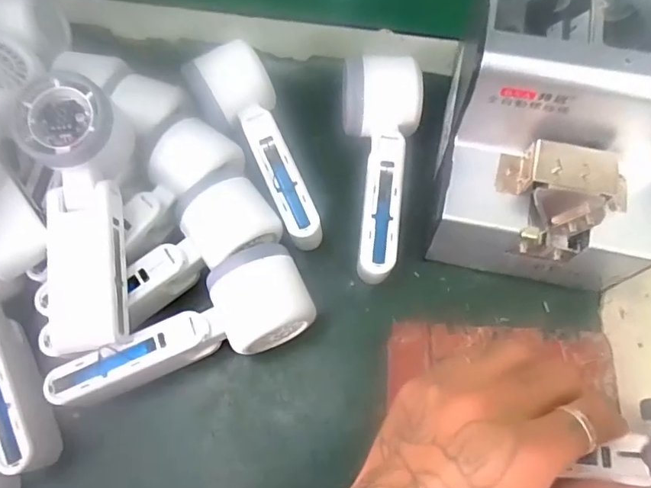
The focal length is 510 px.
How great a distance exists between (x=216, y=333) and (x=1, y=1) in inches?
11.98

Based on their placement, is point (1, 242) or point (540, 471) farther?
point (1, 242)

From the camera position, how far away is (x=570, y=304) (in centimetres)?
35.0

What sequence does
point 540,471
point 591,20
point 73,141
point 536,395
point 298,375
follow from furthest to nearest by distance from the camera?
point 298,375 → point 73,141 → point 591,20 → point 536,395 → point 540,471

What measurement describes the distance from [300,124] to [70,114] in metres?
0.16

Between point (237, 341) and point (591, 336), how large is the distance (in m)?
0.21

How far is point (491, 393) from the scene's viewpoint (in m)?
0.23

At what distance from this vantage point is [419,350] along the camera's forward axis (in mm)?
308

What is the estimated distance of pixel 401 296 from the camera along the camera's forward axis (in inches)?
14.19

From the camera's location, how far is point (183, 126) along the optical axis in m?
0.36

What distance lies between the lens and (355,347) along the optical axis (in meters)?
0.35

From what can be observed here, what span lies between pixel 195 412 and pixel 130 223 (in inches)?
5.17

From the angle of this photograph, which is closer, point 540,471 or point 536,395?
point 540,471

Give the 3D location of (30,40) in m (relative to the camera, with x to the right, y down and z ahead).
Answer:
(-0.224, -0.155, 0.388)

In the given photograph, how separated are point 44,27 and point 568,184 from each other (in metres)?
0.40

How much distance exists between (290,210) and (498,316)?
16.2cm

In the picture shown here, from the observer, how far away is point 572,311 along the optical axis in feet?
1.14

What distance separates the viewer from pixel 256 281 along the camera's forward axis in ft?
1.03

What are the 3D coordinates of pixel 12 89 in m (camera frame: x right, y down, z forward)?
(-0.198, -0.098, 0.322)

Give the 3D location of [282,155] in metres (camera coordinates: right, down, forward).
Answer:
(-0.030, -0.062, 0.356)

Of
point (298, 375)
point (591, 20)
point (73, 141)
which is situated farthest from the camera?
point (298, 375)

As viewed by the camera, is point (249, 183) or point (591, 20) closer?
point (591, 20)

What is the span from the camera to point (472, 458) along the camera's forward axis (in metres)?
0.21
